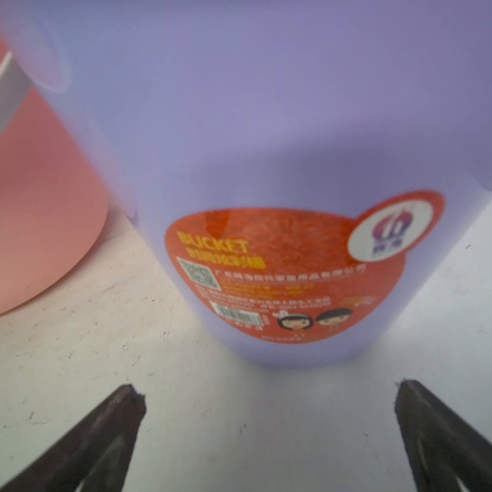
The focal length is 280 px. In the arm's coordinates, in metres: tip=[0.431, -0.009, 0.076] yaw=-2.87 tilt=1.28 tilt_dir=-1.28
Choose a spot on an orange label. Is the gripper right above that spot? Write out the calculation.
Orange label: pixel (286, 272)
Going straight down, the gripper lands at: (275, 446)
Error right in the image ≈ 0.008 m
Error up in the image ≈ 0.017 m
Image right, in the arm's axes = (cos(yaw), sin(yaw)) = (cos(-2.87), sin(-2.87)) = (-0.963, -0.268)
Image up, in the arm's axes = (-sin(yaw), cos(yaw)) = (0.268, -0.963)
Move = error right × image right + error up × image up = 0.008 × (-0.963, -0.268) + 0.017 × (0.268, -0.963) = (-0.003, -0.019) m
Target = tip + move = (0.431, -0.009) + (-0.003, -0.019) = (0.428, -0.028) m
Distance to move = √((-0.003)² + (-0.019)²) = 0.019 m
Lined up (within 0.02 m)? 0.019 < 0.02, so yes
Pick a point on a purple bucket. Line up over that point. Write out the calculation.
Purple bucket: pixel (303, 127)
Going straight down, the gripper lands at: (275, 446)
Error right in the image ≈ 0.011 m
Error up in the image ≈ 0.014 m
Image right, in the arm's axes = (cos(yaw), sin(yaw)) = (cos(-2.87), sin(-2.87)) = (-0.963, -0.268)
Image up, in the arm's axes = (-sin(yaw), cos(yaw)) = (0.268, -0.963)
Move = error right × image right + error up × image up = 0.011 × (-0.963, -0.268) + 0.014 × (0.268, -0.963) = (-0.007, -0.016) m
Target = tip + move = (0.431, -0.009) + (-0.007, -0.016) = (0.424, -0.025) m
Distance to move = √((-0.007)² + (-0.016)²) = 0.017 m
Lined up already (within 0.02 m)? 0.017 < 0.02, so yes
